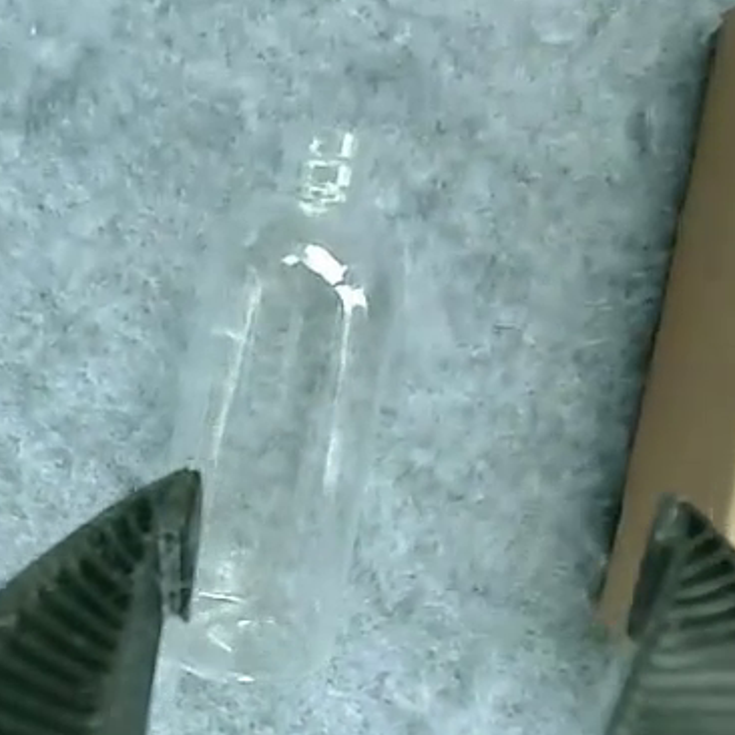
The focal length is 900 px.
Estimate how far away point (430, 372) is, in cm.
21.5
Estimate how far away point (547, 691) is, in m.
0.23
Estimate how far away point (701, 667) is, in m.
0.09
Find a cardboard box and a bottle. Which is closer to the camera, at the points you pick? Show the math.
Cardboard box: pixel (733, 436), depth ≈ 18.4 cm
Bottle: pixel (296, 312), depth ≈ 20.9 cm
Depths: 18.4 < 20.9
Answer: cardboard box
